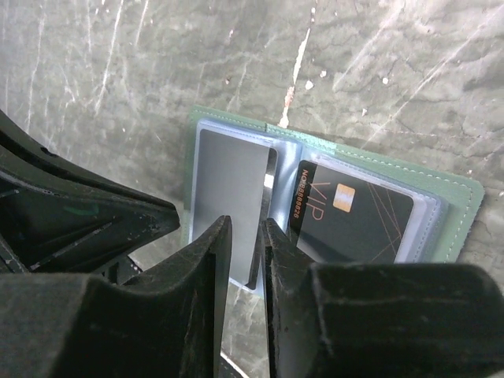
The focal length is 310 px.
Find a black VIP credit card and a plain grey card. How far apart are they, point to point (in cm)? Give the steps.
Black VIP credit card: at (345, 218), depth ≈ 13.5 cm
Plain grey card: at (233, 168), depth ≈ 17.9 cm
Difference across the image ≈ 5.7 cm
Depth difference = 17.9 - 13.5 = 4.4 cm
Total distance = √(difference across the image² + depth difference²) = √(5.7² + 4.4²) = 7.2 cm
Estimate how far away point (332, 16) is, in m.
0.137
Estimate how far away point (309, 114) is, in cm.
15.3
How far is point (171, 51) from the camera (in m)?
0.206
